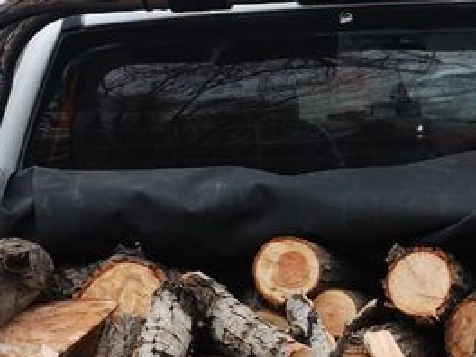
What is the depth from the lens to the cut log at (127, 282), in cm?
290.4
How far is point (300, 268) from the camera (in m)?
2.938
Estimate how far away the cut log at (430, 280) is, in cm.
293.8
